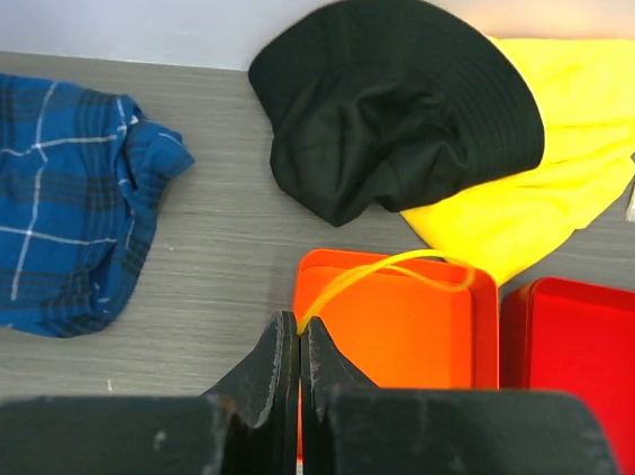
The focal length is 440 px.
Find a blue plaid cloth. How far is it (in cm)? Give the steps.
Pixel: (61, 169)
Endpoints: (42, 333), (74, 85)
Span in pixels = sqrt((74 - 42)^2 + (333 - 85)^2) = 250 px
Physical span ≈ 25.3 cm
Depth = focal length * physical span / span in pixels = 440 * 25.3 / 250 = 44.5 cm
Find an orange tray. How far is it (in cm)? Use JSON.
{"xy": [413, 334], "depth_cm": 43.6}
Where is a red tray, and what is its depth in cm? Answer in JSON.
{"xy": [590, 341], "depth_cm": 44.3}
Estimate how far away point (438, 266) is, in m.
0.41
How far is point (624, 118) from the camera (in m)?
0.41
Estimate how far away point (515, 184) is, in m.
0.44
